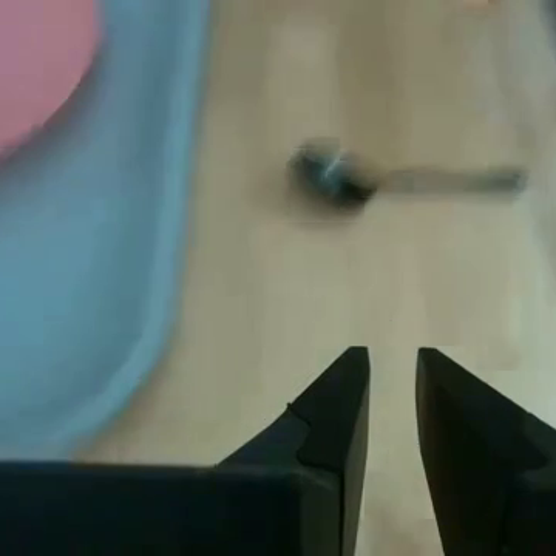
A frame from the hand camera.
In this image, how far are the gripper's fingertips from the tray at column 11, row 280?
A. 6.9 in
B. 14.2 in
A.
